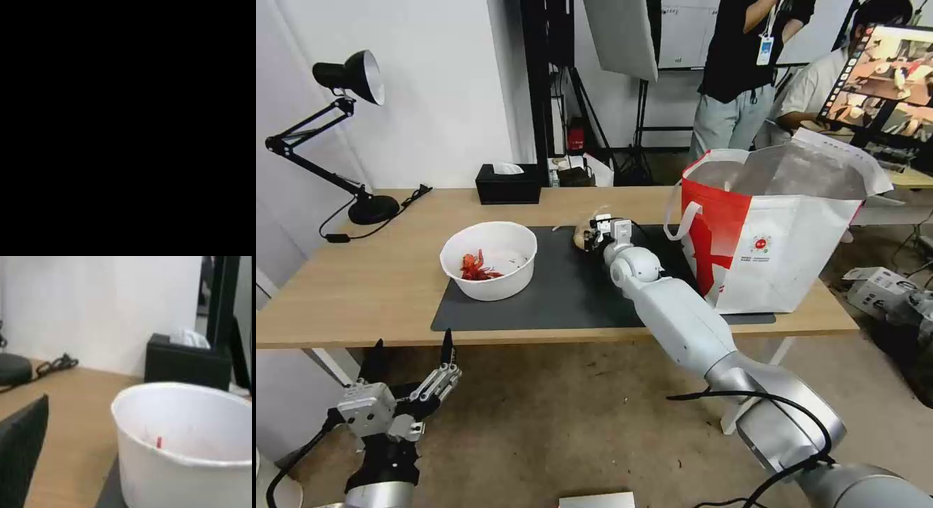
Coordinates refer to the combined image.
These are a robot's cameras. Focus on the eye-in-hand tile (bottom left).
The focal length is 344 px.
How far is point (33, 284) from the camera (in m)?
0.927
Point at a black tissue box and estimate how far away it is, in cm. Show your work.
Pixel: (187, 362)
Edge pixels: (145, 357), (231, 366)
Apparent size = sqrt((231 - 145)^2 + (366 - 357)^2) = 86 px
Actual size: about 19.9 cm
Depth = focal length * actual size / apparent size = 344 * 19.9 / 86 = 79.6 cm
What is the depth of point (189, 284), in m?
0.880
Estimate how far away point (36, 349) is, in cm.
96.6
